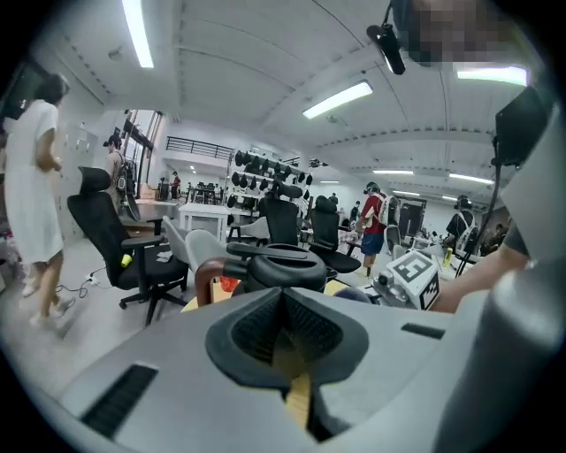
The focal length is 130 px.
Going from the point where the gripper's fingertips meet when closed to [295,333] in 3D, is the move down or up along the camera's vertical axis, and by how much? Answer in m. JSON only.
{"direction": "down", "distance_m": 0.029}

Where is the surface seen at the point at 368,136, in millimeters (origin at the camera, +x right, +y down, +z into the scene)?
(2119, -2119, 2585)

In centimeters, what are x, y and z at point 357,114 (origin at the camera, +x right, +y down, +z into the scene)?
(148.2, -211.5, 195.8)

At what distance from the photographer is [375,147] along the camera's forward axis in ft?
9.557

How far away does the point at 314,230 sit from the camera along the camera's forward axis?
1.714m

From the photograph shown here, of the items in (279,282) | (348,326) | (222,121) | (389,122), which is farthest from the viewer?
(222,121)

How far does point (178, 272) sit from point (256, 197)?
2154mm

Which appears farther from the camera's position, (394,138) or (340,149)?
(340,149)

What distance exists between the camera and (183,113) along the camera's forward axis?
2341 mm

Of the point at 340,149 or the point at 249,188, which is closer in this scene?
the point at 249,188

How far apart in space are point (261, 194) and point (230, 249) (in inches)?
109.67

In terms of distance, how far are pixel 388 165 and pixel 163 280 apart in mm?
5846

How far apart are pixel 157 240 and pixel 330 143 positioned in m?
4.400

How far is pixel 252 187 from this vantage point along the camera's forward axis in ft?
8.709

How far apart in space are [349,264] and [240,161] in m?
2.501

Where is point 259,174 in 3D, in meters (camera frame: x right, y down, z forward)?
(-0.466, -1.067, 2.798)

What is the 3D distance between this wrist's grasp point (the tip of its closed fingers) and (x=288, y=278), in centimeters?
1.6

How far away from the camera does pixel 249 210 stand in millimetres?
2751

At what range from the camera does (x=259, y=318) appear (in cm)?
7.9

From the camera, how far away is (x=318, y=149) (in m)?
4.042

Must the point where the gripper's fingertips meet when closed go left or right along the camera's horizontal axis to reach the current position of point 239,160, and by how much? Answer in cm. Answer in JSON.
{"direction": "left", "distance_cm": 81.0}

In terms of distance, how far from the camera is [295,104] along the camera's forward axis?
186.0 centimetres

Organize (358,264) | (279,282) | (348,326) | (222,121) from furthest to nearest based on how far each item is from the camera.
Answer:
(222,121) → (358,264) → (279,282) → (348,326)

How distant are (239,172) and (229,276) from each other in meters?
2.627

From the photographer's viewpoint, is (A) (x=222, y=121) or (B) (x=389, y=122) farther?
(A) (x=222, y=121)

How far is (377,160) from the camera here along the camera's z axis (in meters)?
3.658

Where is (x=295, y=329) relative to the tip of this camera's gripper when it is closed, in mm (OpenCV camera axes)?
(3, 25, -26)
